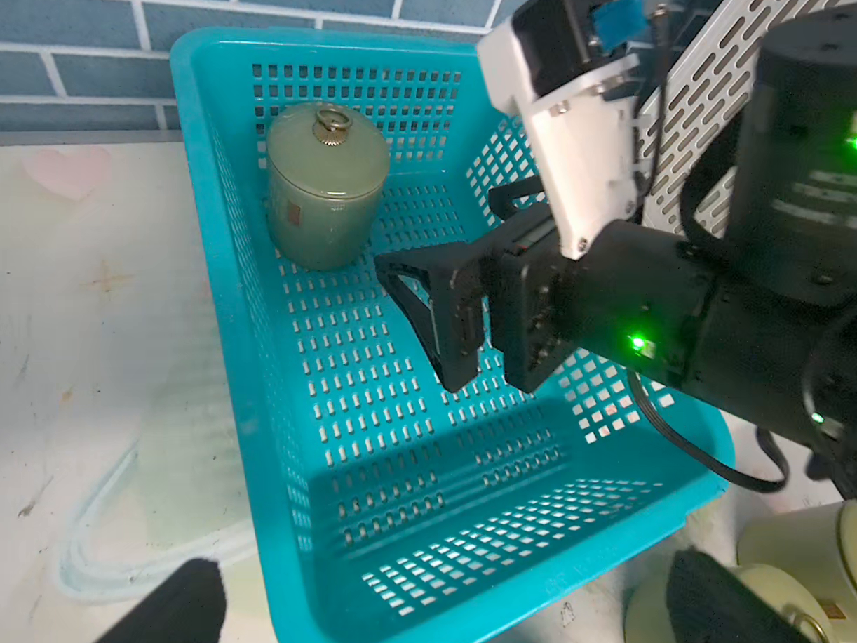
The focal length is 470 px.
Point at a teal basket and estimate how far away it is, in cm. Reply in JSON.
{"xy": [439, 508], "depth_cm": 31.5}
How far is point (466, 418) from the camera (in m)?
0.35
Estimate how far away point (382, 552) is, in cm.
28.6
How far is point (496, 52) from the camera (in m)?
0.16
